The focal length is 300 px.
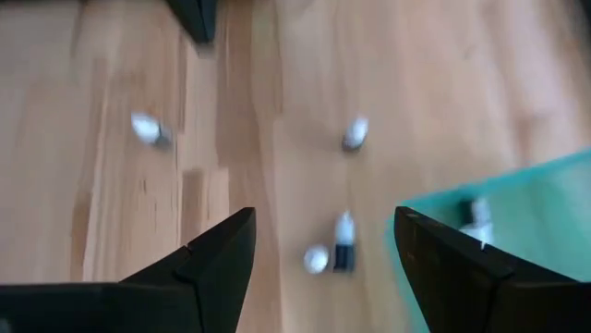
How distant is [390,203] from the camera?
0.266 m

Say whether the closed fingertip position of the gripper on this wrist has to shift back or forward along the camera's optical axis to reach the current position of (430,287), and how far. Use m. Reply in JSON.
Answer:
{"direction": "back", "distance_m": 0.028}

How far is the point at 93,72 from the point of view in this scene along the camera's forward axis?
316 mm

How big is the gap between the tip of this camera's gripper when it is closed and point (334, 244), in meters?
0.158

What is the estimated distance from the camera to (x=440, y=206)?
0.863 ft

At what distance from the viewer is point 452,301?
0.238 feet

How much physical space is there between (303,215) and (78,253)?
20.6 cm

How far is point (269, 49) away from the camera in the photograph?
0.313 metres

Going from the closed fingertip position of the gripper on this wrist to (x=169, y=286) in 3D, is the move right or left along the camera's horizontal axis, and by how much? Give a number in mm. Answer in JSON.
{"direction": "left", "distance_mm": 34}

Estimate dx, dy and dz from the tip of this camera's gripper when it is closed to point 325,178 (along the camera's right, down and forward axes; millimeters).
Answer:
(14, -9, 165)

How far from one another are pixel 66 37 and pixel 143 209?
0.734ft

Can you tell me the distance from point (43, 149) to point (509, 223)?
0.444 m

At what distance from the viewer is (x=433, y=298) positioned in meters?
0.081

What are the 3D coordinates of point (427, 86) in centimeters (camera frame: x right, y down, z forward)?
(12.7, -8.0, 29.4)

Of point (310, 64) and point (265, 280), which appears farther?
point (310, 64)

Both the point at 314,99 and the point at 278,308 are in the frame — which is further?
the point at 314,99

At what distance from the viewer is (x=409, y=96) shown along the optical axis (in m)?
0.292

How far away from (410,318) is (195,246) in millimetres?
228

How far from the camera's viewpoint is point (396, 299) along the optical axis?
24.5cm

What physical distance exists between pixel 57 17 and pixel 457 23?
1.452 feet

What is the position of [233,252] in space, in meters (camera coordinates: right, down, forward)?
(-0.017, 0.022, 0.079)

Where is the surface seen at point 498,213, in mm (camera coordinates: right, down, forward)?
(175, 40, 259)

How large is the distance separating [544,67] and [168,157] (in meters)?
0.379

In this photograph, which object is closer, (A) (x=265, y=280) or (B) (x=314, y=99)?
(A) (x=265, y=280)

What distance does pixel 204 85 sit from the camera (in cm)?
30.5
